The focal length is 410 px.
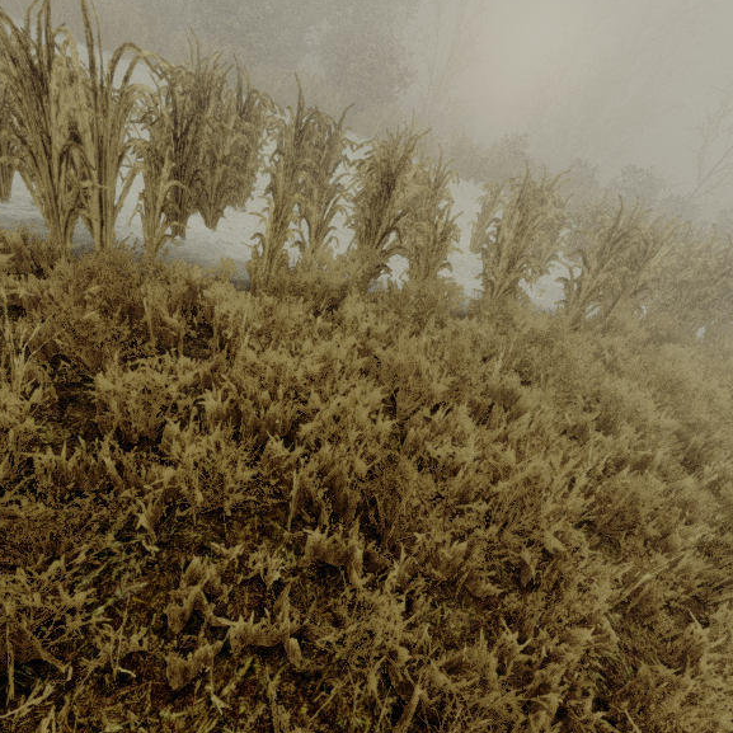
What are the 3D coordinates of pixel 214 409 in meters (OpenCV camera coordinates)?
(-0.96, 0.28, 2.60)

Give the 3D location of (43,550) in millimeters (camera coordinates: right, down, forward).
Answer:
(-1325, 759, 1704)

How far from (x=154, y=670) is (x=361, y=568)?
951 mm

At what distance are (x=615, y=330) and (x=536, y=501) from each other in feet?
16.7

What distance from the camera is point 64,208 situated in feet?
12.1

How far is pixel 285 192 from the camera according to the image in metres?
5.94

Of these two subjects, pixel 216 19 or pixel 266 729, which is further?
pixel 216 19

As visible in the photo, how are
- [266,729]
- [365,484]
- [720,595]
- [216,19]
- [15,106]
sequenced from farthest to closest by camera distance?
[216,19] > [15,106] > [720,595] > [365,484] > [266,729]

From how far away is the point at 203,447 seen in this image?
2.08 metres

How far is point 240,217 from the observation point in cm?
656

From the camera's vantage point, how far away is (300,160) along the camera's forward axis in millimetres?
5787

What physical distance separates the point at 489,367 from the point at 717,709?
9.06 ft

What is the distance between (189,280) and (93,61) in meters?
1.85

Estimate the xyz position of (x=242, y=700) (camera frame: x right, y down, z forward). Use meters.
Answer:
(-0.51, 1.37, 1.66)

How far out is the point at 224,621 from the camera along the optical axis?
1.72m

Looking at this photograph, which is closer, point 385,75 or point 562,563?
point 562,563

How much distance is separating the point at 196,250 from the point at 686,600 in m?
5.67

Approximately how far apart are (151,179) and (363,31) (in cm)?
2378

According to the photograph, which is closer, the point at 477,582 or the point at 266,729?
the point at 266,729

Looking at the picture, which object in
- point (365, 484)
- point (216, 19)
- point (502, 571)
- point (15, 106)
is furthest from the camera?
point (216, 19)

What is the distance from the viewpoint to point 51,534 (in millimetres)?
1836

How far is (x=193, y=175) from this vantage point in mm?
4688

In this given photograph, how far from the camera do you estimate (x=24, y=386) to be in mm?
2551
